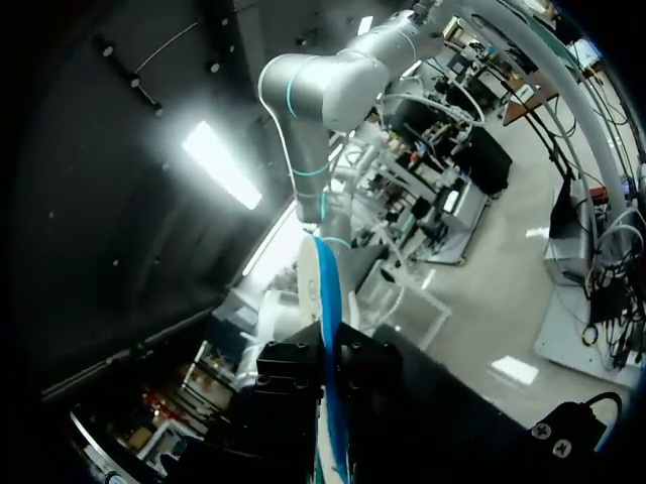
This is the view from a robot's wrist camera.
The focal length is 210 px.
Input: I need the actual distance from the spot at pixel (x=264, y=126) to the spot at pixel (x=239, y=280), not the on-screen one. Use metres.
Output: approx 3.865 metres
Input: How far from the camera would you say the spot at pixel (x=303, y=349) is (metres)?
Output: The spot at pixel (x=303, y=349) sits about 0.082 metres away.
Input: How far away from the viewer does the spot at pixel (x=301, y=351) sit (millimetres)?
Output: Approximately 81 millimetres.
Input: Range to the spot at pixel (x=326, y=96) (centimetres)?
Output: Roughly 23.1 centimetres.
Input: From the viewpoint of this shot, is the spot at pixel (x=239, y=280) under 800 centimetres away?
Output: Yes
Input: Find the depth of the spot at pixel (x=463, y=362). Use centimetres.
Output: That's 90.2 centimetres.
